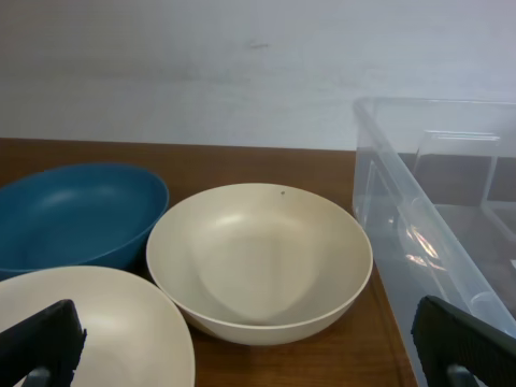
Considering only straight-line distance, is the blue plate at [74, 215] within 80 cm of the gripper's fingertips? (Y/N)
Y.
Given the location of the blue plate at [74, 215], what camera-frame translation (left/right, up/down, forward/back) would bring the white bowl at [261, 252] to it? No need to be exact.
23 cm left, 4 cm up, 5 cm forward.
